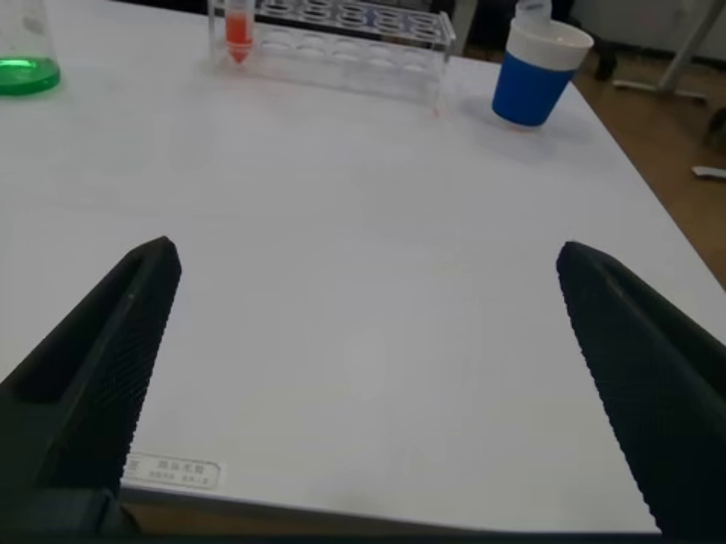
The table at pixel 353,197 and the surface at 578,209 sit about 19.7 centimeters from each other.
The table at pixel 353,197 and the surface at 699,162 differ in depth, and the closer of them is the table at pixel 353,197.
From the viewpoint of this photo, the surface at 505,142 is 49.7 centimeters away.
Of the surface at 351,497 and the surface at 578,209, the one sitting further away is the surface at 578,209.
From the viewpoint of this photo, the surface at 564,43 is 45.1 centimeters away.
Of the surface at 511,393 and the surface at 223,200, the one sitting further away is the surface at 223,200.
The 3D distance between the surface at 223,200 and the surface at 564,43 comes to 33.6 centimeters.
